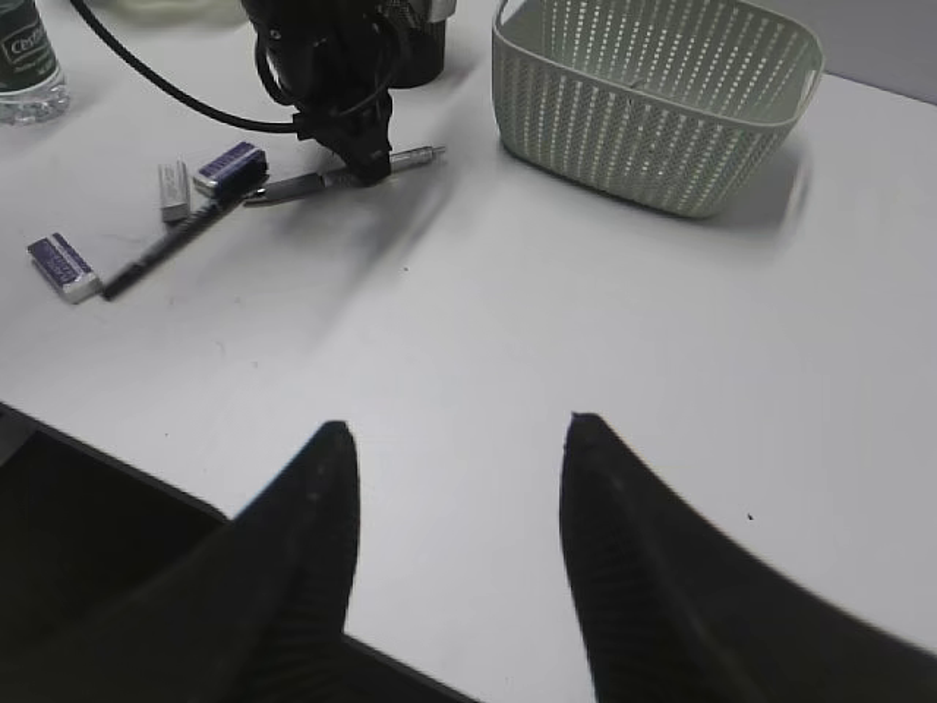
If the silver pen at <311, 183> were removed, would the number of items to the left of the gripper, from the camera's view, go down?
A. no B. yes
B.
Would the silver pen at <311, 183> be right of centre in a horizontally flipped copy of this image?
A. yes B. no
A.
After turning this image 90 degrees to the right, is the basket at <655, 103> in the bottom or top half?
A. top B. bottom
B.
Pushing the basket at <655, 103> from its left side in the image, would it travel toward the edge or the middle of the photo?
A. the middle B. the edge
B.
